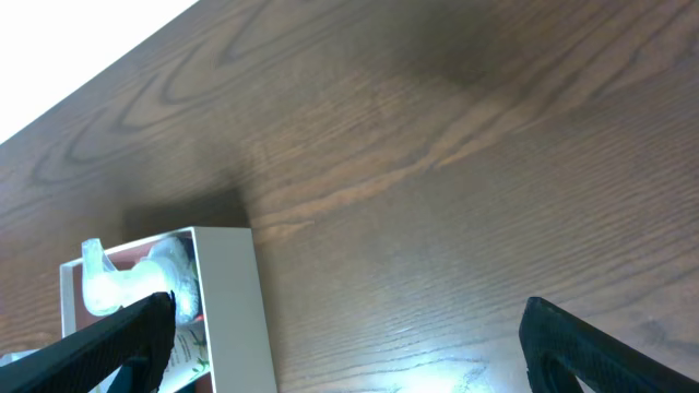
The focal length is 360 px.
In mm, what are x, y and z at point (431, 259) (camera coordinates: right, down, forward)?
(81, 61, 335)

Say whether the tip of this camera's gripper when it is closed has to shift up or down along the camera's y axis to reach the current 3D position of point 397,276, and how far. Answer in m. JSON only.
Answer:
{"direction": "down", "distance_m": 0.045}

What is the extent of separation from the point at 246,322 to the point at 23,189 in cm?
49.1

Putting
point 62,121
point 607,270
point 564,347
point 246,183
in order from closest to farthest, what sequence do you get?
point 564,347, point 607,270, point 246,183, point 62,121

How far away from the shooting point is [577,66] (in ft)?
1.01

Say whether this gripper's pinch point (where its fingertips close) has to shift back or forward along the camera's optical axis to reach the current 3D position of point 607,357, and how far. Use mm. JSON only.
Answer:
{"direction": "back", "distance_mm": 30}

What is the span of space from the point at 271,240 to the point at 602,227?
314 millimetres

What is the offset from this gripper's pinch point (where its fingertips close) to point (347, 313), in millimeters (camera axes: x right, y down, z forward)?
(2, 85, 263)

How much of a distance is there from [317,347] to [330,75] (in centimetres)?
29.1

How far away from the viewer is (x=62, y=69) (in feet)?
1.67

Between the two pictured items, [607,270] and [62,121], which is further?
[62,121]

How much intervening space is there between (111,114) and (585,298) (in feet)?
2.02

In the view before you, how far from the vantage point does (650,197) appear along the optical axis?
280mm

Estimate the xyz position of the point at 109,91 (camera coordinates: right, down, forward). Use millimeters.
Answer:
(-347, -153, 515)

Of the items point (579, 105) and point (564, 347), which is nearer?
point (564, 347)

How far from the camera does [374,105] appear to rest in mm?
370

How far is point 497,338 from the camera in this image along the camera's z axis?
0.31 meters

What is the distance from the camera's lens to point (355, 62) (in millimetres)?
381

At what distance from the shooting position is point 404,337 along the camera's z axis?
33.6 cm

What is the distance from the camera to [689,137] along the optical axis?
10.82 inches

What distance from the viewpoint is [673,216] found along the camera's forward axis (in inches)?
10.77

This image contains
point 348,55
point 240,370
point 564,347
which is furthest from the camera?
point 348,55

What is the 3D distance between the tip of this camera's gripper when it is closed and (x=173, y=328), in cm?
4.7

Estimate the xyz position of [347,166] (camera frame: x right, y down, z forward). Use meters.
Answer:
(0.002, -0.030, 0.373)

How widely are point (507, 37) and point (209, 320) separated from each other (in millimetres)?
372

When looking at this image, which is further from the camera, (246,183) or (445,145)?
(246,183)

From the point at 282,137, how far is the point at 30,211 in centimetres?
46.2
